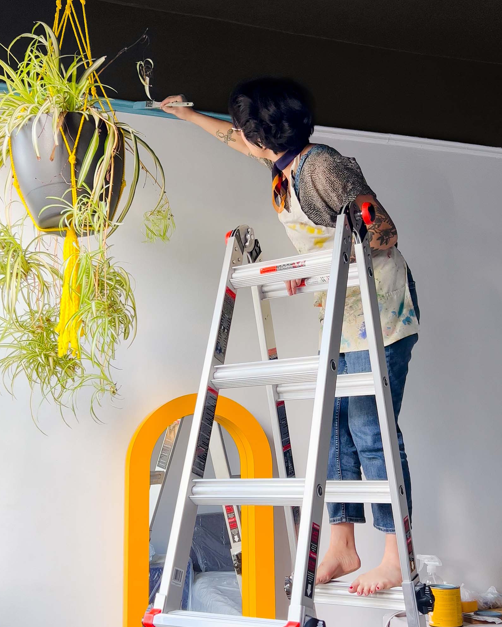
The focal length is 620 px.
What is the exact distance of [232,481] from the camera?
1.35m

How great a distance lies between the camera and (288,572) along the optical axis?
216cm

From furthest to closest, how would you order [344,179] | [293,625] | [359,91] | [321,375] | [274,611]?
1. [359,91]
2. [274,611]
3. [344,179]
4. [321,375]
5. [293,625]

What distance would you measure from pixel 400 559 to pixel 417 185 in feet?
5.87

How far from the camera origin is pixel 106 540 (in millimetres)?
1996

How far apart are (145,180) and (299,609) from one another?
5.47 feet

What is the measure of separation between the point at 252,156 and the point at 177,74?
455 millimetres

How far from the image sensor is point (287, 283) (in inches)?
69.2

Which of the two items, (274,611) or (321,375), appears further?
(274,611)

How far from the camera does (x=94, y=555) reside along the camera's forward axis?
6.47ft

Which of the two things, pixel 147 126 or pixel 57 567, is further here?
pixel 147 126

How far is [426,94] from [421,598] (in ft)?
7.34

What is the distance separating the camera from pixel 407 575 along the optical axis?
1433 millimetres

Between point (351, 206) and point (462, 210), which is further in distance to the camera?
point (462, 210)

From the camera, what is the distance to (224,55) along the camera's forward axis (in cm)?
251

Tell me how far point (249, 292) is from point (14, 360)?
93 cm

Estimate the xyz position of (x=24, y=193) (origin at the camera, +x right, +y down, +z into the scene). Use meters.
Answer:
(-0.60, -0.32, 1.63)

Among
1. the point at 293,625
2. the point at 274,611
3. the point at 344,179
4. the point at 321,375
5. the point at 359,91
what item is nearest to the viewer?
the point at 293,625

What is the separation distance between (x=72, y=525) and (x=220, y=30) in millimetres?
1964

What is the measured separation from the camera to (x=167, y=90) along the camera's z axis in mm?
2420

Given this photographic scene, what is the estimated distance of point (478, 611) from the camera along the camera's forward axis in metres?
2.09

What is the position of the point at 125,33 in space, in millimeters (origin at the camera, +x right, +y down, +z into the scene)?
(-480, -1073, 2361)

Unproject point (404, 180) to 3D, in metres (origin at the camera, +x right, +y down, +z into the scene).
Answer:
(0.68, -0.59, 2.73)
